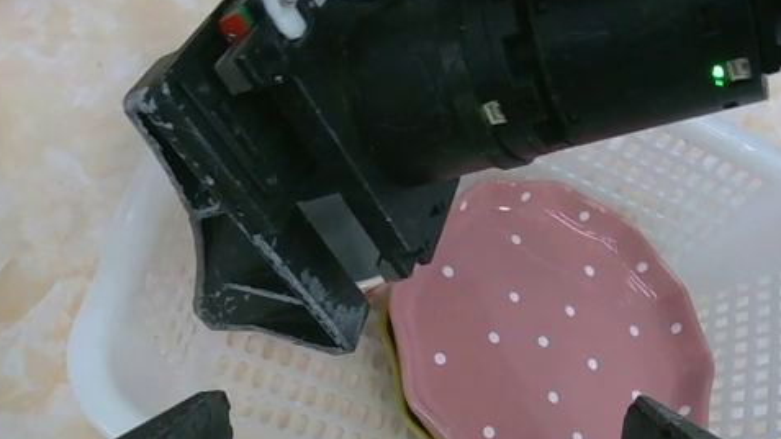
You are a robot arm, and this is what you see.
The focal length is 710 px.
closer to the fingers: the basket seen at column 727, row 203 or the pink dotted plate seen at column 544, row 318
Nearer: the pink dotted plate
